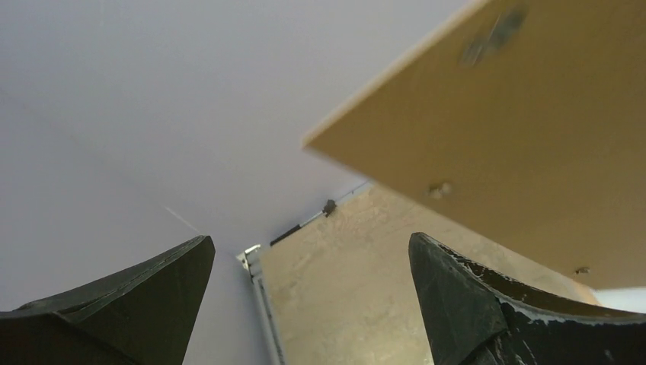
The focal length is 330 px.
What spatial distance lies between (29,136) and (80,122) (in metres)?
0.068

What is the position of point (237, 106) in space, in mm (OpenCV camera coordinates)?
(-142, -124, 512)

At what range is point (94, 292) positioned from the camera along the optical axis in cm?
8.0

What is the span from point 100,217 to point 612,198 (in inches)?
20.74

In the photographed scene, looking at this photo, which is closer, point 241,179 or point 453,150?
point 453,150

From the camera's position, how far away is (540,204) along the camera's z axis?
221 millimetres

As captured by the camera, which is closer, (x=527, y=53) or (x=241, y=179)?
(x=527, y=53)

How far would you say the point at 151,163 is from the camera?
52.1 cm

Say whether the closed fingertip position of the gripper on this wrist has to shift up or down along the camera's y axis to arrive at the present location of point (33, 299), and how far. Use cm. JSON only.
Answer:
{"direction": "down", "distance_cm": 7.8}

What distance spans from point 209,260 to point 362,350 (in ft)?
1.453

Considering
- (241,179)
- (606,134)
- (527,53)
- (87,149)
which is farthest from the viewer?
(241,179)

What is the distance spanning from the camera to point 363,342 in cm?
51.5

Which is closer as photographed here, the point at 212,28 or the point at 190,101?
the point at 212,28

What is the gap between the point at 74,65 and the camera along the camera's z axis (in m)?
0.415

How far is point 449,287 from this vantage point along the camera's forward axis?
102mm

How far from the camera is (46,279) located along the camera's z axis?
1.026 ft

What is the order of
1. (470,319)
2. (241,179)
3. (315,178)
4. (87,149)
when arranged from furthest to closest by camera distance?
(315,178)
(241,179)
(87,149)
(470,319)

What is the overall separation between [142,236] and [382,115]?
454 millimetres

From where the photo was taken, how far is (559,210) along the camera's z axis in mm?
228

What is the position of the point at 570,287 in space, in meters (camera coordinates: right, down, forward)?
(0.340, 0.142, 0.452)

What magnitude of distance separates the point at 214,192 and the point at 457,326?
22.16 inches

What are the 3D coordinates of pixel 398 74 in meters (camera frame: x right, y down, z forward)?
(0.030, -0.047, 0.137)

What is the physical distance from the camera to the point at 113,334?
0.078m

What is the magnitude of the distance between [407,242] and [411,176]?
0.417 metres

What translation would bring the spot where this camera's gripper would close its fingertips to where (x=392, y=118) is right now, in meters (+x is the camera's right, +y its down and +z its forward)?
(0.039, -0.057, 0.009)

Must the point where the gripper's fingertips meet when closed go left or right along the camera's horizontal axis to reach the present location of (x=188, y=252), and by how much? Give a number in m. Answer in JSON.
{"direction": "left", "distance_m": 0.043}

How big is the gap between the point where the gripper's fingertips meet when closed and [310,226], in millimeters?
547
